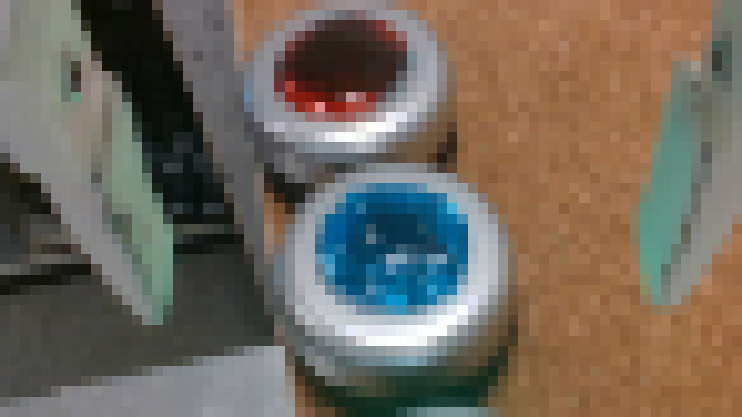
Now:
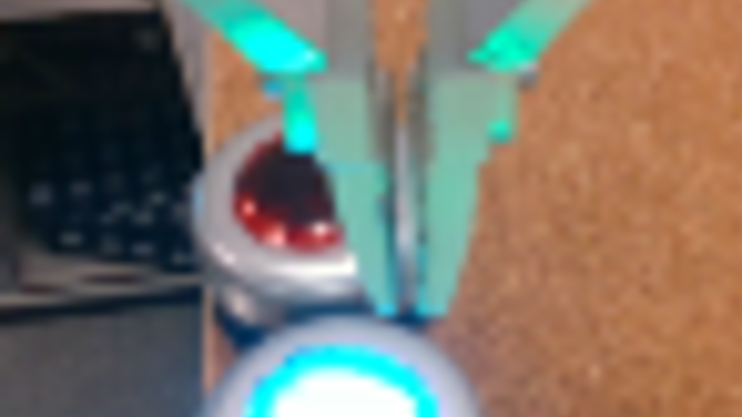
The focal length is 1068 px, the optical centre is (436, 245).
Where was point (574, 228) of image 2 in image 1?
[559, 89]
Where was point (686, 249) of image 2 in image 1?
[653, 95]
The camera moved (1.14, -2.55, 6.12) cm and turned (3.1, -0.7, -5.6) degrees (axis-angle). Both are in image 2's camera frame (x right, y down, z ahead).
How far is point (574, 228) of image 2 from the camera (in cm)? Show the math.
Match in image 1: (559, 89)
Lens distortion: small
Without the rotation = (559, 89) rotated by (-3.1, 0.7, 5.6) degrees = (583, 161)
Disparity in y = 161 − 228 = -67 px
Pixels from centre = 161 − 245 = -84 px
Depth = (focal length × move down − pixels from centre × move ahead) / disparity = (1068 × (-2.55) − (-84) × 6.12) / (-67) = (-2723.4 − (-514.08)) / (-67) = -2209.32 / (-67) = 33.0 cm
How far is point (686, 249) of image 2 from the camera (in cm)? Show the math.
Match in image 1: (653, 95)
Lens distortion: small
Without the rotation = (653, 95) rotated by (-3.1, 0.7, 5.6) degrees = (676, 176)
Disparity in y = 176 − 249 = -73 px
Pixels from centre = 176 − 245 = -69 px
Depth = (focal length × move down − pixels from centre × move ahead) / disparity = (1068 × (-2.55) − (-69) × 6.12) / (-73) = (-2723.4 − (-422.28)) / (-73) = -2301.12 / (-73) = 31.5 cm
